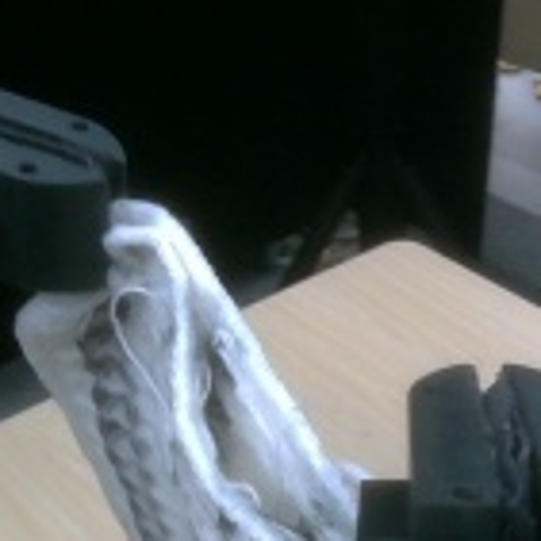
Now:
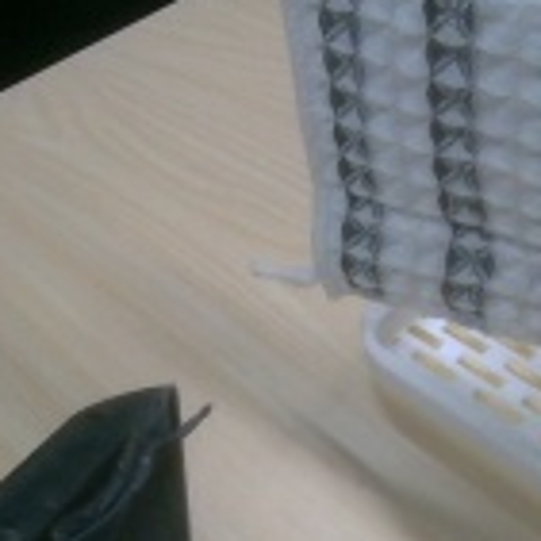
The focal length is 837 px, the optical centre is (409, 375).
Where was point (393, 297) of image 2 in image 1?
out of view
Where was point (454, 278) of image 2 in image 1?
out of view
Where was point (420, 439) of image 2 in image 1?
out of view
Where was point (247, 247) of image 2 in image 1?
out of view
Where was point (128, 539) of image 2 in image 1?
on the gripper
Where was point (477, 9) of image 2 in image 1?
out of view
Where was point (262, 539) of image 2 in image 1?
out of view
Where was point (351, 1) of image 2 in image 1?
out of view
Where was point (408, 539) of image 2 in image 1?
out of view
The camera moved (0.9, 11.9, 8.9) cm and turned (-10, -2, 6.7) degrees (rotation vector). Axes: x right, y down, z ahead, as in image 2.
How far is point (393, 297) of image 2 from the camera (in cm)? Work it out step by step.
In image 1: out of view, so can't triangulate
Estimated depth ≈ 25.3 cm
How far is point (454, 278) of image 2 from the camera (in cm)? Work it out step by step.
In image 1: out of view, so can't triangulate
Estimated depth ≈ 23.5 cm
